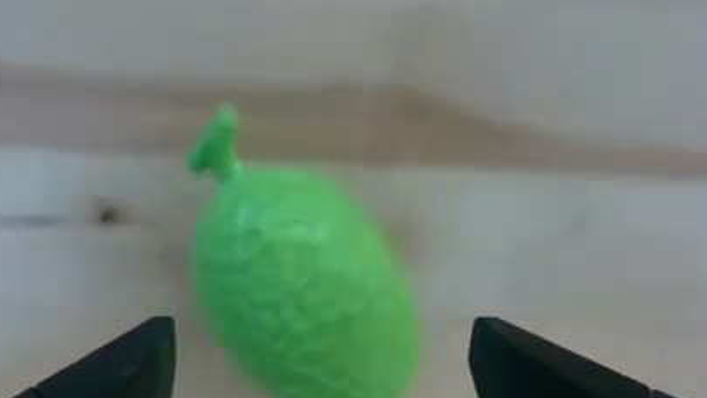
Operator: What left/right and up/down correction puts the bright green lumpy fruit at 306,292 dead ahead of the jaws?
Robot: The horizontal and vertical correction to target the bright green lumpy fruit at 306,292 is 0.5 centimetres to the left and 0.2 centimetres up.
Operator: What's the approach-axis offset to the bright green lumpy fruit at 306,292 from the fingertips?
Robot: Along where the gripper points, the separation between its tips and the bright green lumpy fruit at 306,292 is 2.2 centimetres.
